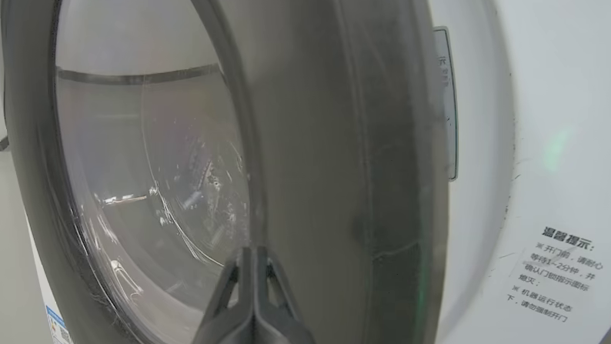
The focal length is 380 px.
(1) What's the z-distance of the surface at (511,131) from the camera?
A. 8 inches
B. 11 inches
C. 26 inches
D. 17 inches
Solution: A
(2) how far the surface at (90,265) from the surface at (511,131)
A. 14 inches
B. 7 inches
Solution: A
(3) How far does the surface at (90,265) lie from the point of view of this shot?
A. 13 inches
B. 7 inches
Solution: A
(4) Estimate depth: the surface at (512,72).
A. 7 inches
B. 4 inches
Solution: A
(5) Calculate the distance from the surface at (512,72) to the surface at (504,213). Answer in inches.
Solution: 3 inches
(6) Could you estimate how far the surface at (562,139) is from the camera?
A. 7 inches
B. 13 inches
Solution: A
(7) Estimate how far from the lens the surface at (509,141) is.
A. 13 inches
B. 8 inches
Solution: B
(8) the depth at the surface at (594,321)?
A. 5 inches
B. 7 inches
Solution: B
